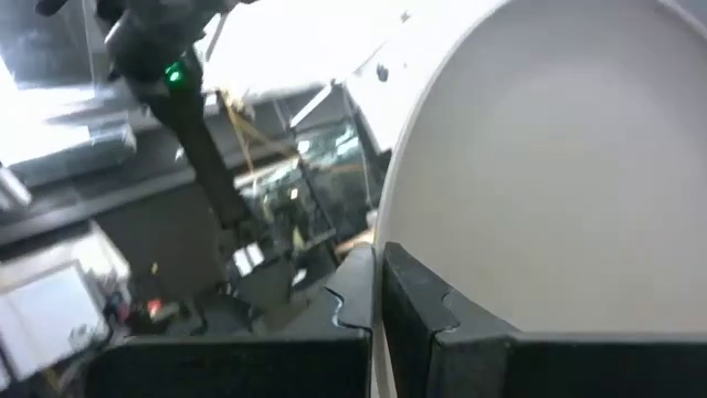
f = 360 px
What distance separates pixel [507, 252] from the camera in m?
0.14
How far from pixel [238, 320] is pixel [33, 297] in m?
1.59
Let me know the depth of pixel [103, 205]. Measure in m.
3.29
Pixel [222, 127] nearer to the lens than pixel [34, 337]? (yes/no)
No.
